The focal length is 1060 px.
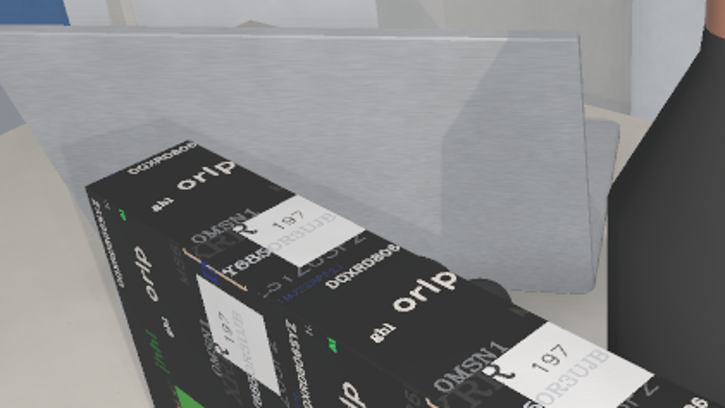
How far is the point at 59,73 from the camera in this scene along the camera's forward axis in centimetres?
63.8

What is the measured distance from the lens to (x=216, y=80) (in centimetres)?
61.1

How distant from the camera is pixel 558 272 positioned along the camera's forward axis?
67.8 centimetres

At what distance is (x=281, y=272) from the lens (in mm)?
417

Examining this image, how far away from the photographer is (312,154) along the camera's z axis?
0.642 m

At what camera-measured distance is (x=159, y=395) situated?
0.552 metres

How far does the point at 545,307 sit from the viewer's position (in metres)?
0.684

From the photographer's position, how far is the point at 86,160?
69.8cm
